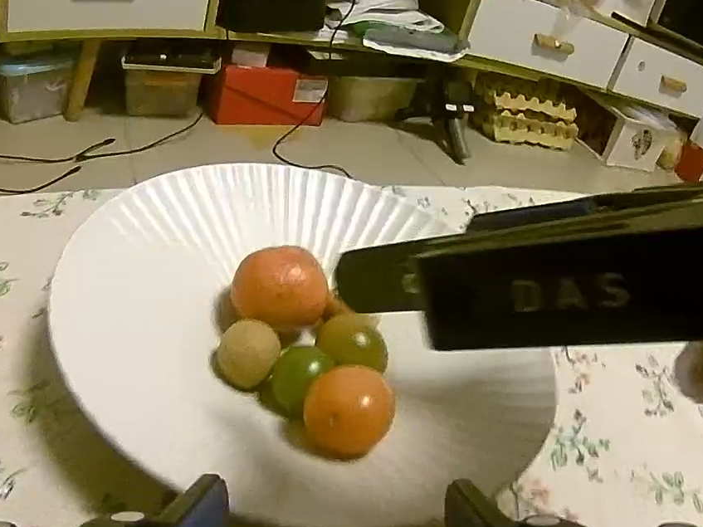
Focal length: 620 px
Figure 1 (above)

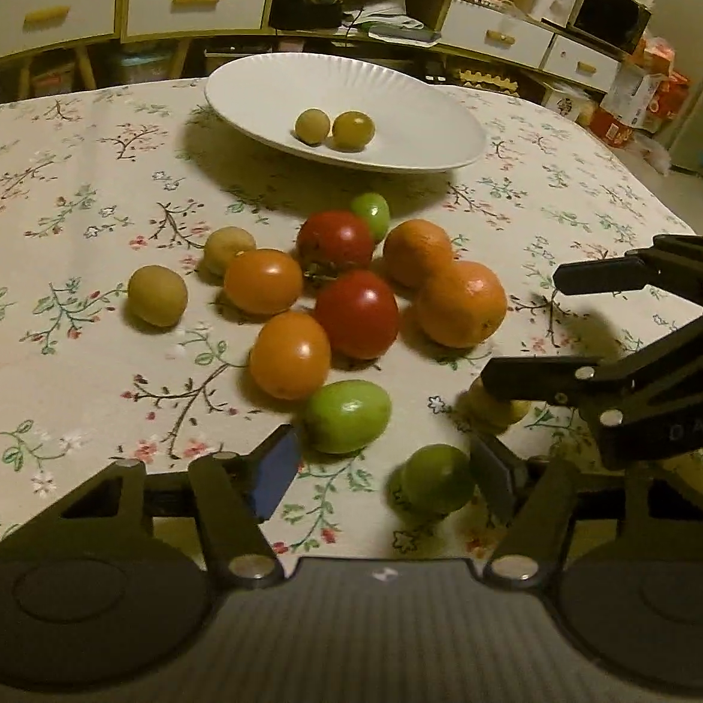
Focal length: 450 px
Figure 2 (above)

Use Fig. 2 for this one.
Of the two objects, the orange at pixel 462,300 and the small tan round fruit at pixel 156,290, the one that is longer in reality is the orange.
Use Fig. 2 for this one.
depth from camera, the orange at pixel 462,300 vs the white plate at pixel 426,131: closer
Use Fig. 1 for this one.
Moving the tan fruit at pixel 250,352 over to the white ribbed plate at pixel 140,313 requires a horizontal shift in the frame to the left.
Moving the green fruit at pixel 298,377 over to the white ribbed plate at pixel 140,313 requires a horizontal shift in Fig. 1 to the left.
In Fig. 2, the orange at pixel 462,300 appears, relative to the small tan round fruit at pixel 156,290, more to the right.
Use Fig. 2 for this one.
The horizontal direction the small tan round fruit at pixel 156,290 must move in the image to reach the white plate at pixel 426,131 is right.
